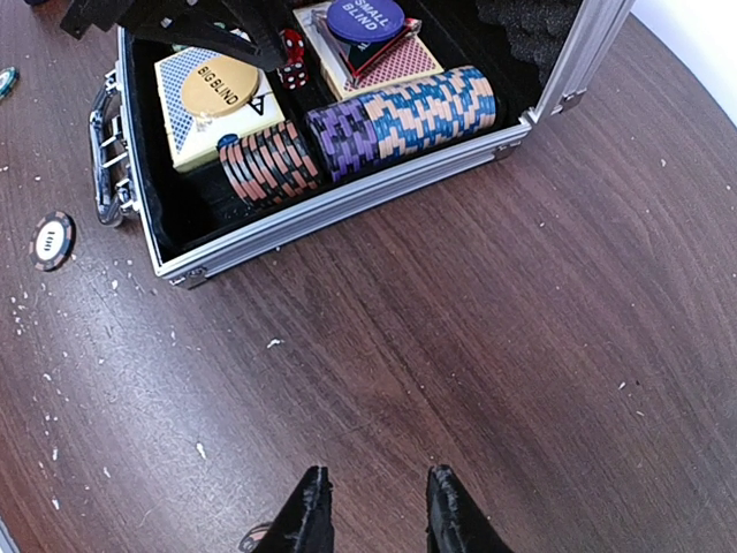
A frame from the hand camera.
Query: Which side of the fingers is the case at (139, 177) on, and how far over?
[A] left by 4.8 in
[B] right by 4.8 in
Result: [A] left by 4.8 in
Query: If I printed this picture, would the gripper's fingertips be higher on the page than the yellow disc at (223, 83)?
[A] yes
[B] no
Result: [B] no
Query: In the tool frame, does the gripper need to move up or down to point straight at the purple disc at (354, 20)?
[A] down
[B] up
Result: [B] up
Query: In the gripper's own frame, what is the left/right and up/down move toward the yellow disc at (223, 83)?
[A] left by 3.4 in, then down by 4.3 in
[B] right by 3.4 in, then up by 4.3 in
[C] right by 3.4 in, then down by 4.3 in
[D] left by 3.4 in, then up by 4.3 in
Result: [D] left by 3.4 in, then up by 4.3 in
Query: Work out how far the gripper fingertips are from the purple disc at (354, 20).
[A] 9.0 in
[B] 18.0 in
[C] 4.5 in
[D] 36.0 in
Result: [A] 9.0 in
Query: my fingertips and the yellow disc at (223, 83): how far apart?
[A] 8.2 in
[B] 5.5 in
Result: [A] 8.2 in
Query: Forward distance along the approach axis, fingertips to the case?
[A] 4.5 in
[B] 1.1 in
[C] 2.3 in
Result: [A] 4.5 in
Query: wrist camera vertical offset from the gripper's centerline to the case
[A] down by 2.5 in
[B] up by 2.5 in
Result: [B] up by 2.5 in
